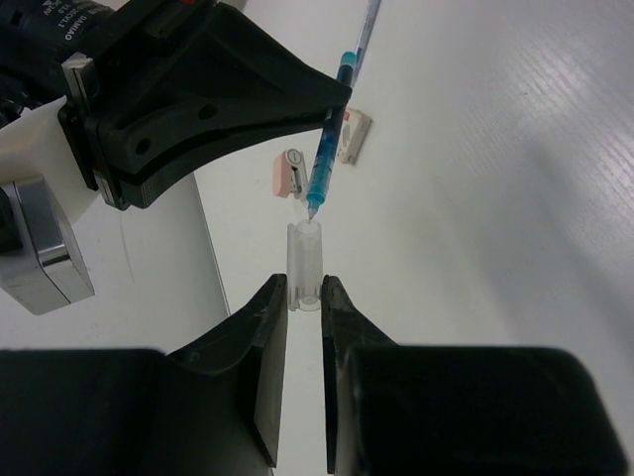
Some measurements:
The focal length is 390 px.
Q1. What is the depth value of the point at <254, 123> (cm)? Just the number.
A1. 19.4

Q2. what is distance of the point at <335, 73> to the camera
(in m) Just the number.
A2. 0.454

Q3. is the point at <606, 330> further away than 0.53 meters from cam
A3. No

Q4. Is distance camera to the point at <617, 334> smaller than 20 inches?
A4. Yes

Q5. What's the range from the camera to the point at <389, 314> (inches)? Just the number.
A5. 15.4

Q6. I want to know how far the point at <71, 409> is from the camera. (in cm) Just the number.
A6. 3.2

